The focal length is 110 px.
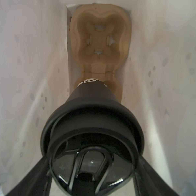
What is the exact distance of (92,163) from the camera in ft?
0.269

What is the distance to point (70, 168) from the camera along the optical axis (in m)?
0.081

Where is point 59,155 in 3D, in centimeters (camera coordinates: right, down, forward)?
(-2.7, 3.7, 7.6)

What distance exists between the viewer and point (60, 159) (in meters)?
0.077

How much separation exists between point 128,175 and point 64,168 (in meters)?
0.049

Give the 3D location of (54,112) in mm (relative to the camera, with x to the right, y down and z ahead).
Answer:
(-33, 10, 80)

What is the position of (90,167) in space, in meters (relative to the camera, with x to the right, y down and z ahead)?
(-0.006, 0.049, 0.084)

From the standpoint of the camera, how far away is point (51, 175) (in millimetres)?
87

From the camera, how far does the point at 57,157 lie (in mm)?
76

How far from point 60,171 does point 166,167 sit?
11.26 inches

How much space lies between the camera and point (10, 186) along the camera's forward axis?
25.8cm

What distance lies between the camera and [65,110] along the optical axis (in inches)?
2.97

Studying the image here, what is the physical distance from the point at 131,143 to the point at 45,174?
0.217 feet

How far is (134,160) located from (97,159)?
1.03 inches

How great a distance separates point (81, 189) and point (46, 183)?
2.8 cm

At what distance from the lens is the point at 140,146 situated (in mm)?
91

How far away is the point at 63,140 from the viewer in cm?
6.9
